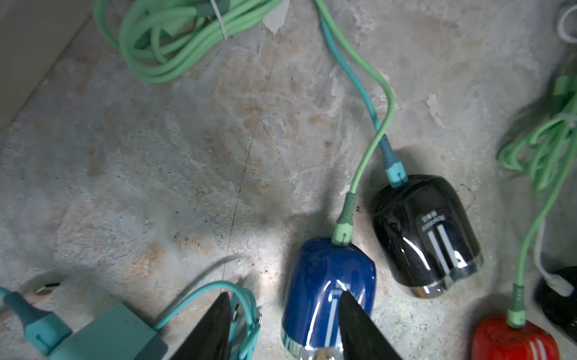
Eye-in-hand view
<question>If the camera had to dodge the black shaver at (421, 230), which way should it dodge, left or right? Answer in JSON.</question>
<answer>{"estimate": "left"}</answer>
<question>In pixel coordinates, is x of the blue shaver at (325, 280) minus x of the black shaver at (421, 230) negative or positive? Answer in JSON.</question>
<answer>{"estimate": "negative"}</answer>
